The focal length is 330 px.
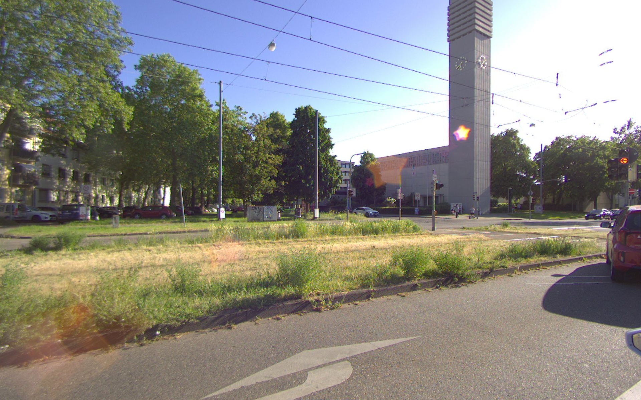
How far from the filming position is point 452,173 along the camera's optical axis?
59.3m

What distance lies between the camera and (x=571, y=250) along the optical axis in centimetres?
920

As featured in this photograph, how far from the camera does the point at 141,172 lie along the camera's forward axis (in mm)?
34980

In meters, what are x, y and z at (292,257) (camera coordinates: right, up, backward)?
(-0.73, -1.30, -8.03)

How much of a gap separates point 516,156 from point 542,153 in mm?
16161

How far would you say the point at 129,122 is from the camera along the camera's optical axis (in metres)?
34.8

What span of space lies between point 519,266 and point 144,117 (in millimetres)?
35998

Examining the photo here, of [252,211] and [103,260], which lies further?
[252,211]

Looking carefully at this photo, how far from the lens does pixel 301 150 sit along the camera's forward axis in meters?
48.1

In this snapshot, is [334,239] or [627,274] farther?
[334,239]

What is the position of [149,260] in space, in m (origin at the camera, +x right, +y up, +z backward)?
(-3.97, -1.27, -7.51)

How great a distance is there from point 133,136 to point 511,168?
6652 centimetres

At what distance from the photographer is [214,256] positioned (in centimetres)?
818

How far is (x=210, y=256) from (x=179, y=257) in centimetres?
71

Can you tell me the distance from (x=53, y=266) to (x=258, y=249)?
4606 millimetres

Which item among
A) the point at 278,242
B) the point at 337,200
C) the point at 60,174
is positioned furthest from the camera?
the point at 337,200

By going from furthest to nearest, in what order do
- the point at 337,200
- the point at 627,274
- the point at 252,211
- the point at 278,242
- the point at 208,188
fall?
1. the point at 337,200
2. the point at 208,188
3. the point at 252,211
4. the point at 278,242
5. the point at 627,274

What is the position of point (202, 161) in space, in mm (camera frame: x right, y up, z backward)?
(-13989, 4573, -38235)

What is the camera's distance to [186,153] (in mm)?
37066

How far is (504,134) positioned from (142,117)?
65378mm

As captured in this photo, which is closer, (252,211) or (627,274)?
(627,274)

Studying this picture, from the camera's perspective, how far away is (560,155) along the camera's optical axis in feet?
212

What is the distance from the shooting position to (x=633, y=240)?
6.09 meters
